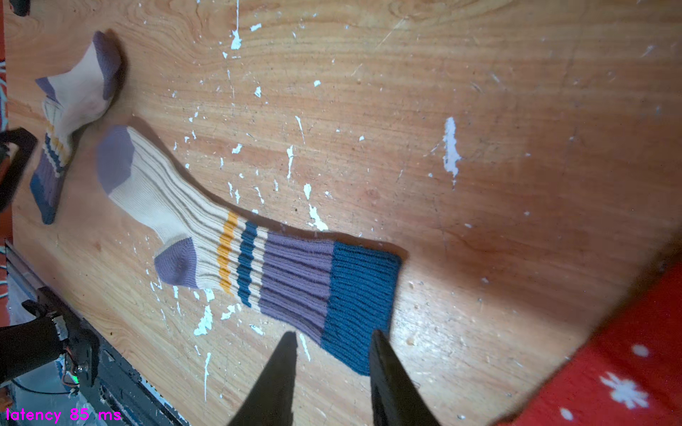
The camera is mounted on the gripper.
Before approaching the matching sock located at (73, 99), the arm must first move 322 mm left and 68 mm up.
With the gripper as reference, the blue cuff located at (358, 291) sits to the right.
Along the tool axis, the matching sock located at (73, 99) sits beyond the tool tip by 251 mm.
